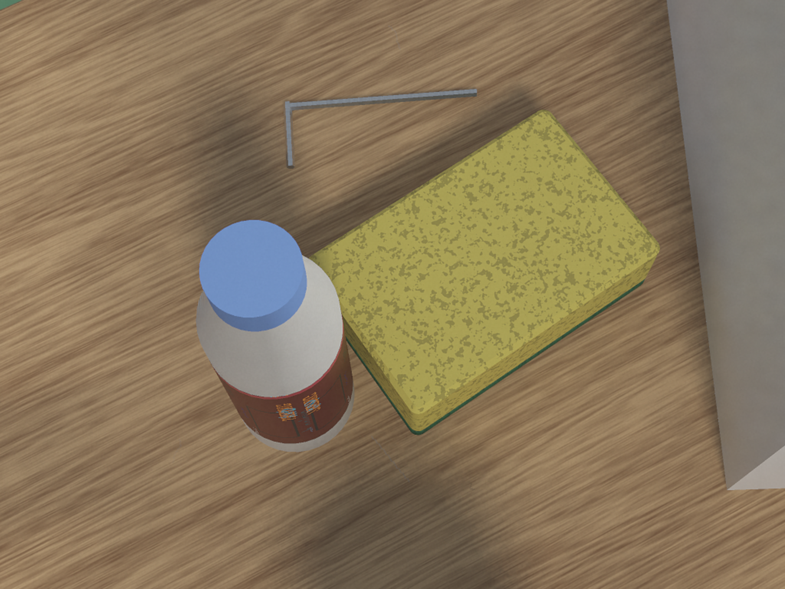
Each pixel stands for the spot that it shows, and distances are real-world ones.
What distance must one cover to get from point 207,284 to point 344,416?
134 millimetres

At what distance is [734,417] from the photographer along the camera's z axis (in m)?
0.453

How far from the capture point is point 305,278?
1.177ft

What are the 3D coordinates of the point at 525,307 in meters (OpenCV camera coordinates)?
(0.049, 0.005, 0.455)

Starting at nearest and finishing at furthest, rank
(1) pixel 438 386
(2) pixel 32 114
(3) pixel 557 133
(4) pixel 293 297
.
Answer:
(4) pixel 293 297 < (1) pixel 438 386 < (3) pixel 557 133 < (2) pixel 32 114

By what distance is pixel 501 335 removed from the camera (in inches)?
17.78

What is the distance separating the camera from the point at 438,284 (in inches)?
18.06

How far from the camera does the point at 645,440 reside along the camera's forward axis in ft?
1.558

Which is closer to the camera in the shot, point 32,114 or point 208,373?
point 208,373

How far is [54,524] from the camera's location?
468mm

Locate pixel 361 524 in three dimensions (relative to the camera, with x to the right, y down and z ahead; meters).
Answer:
(-0.012, 0.087, 0.466)

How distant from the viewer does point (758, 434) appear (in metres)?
0.424

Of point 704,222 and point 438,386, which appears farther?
point 704,222

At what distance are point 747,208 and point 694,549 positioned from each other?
0.429 ft

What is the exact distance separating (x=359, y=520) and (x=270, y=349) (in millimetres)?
121

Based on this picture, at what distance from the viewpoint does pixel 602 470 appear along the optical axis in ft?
1.546

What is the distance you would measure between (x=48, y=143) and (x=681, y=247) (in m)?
0.270
